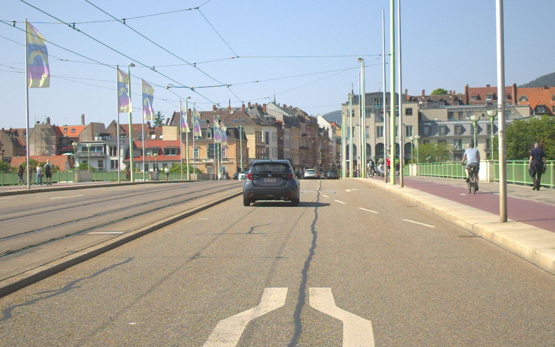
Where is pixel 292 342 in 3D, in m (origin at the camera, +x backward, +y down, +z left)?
(-8.42, 1.40, -0.12)

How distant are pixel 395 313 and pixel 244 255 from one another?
5.99 m

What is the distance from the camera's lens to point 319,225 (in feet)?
75.3

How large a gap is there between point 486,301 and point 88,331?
4399mm

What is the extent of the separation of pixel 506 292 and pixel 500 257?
4.10m

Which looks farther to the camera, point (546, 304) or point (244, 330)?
point (546, 304)

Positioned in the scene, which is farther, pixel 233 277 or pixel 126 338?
pixel 233 277

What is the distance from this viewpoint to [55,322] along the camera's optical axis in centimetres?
944

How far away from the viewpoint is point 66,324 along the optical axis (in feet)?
30.4

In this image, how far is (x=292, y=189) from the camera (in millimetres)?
31089

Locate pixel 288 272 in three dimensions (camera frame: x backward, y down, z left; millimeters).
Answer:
(-13503, 1316, -149)

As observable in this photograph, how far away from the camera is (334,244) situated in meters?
17.8

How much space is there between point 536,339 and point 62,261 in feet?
24.4

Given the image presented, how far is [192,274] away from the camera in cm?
1338

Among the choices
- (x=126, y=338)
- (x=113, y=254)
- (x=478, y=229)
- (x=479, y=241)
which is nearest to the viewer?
(x=126, y=338)

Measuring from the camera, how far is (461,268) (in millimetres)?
14231

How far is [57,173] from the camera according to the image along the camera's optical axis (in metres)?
72.3

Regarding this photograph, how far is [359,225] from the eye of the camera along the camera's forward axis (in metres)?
22.8

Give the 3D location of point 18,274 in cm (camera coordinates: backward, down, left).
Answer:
(-1253, 124, 321)

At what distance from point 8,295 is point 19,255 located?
153 inches

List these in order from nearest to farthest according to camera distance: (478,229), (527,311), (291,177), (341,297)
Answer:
(527,311) → (341,297) → (478,229) → (291,177)

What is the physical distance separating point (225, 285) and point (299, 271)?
5.51 feet

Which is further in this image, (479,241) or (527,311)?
(479,241)
